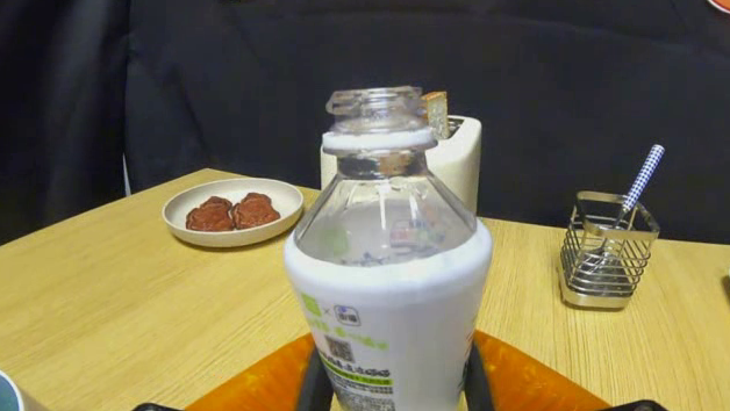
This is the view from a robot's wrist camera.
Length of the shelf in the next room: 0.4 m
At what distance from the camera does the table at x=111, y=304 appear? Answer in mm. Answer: 319 mm from the camera.
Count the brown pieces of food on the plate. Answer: Two pieces.
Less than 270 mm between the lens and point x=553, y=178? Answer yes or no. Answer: no
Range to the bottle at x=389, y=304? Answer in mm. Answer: That's 85 mm.
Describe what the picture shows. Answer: An open bottle with a white label is close to the camera, above a wooden table with a plate of brown food, a white toaster with bread in it and a wire utensil holder.
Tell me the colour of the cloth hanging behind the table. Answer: The cloth is black.
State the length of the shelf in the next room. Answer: 0.4 m
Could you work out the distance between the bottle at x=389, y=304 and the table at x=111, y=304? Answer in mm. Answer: Around 370 mm.
